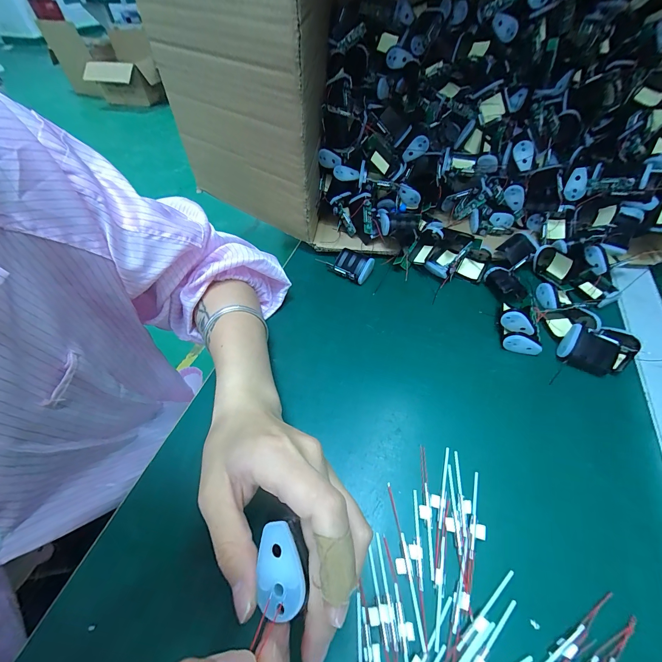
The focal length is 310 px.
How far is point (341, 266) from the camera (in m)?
0.388
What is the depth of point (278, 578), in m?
0.134
